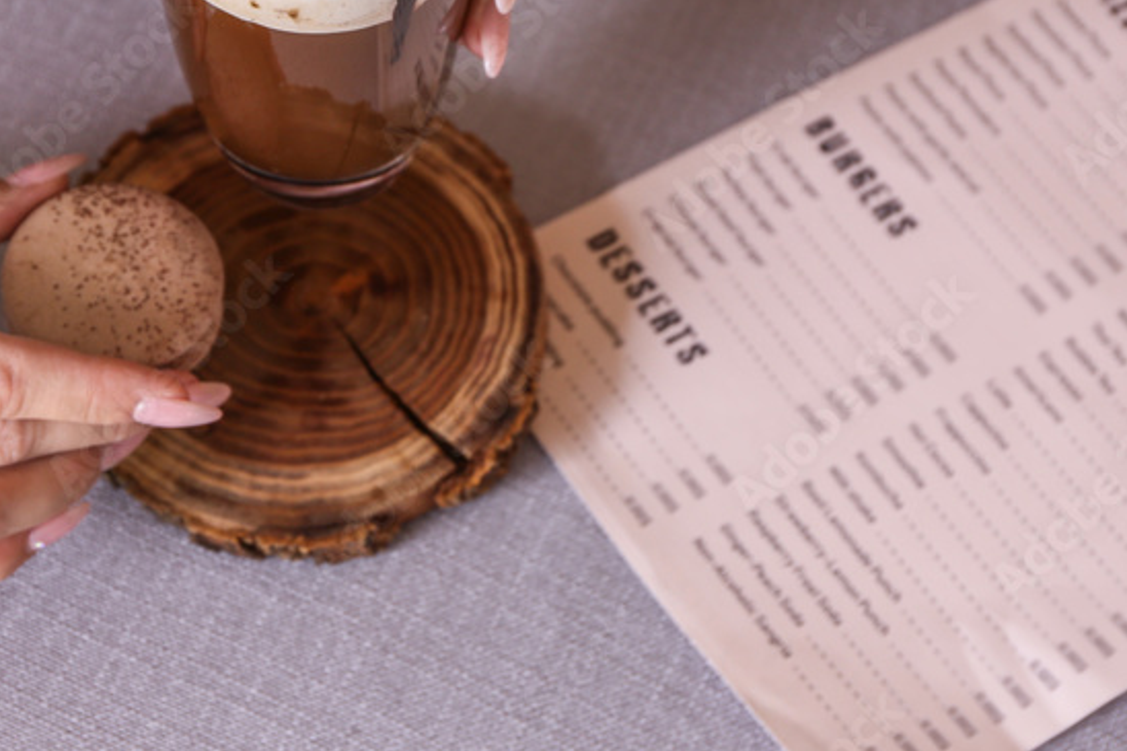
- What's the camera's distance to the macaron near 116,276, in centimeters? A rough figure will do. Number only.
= 51
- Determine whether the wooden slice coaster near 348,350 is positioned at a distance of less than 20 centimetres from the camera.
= No
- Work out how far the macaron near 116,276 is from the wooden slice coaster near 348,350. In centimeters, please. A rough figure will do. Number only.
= 7
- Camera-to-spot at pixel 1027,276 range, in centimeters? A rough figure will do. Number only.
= 55
